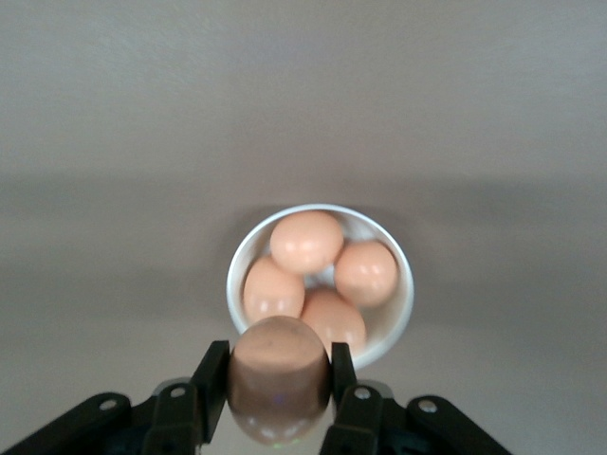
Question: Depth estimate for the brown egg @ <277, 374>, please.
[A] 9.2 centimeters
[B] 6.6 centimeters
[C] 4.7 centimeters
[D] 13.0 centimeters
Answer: D

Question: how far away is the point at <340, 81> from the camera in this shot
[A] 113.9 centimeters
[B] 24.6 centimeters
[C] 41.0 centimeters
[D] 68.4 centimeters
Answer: B

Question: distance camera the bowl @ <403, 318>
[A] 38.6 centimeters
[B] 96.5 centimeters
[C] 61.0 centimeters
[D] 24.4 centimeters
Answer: D

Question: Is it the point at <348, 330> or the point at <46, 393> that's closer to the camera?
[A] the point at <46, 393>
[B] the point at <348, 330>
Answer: B

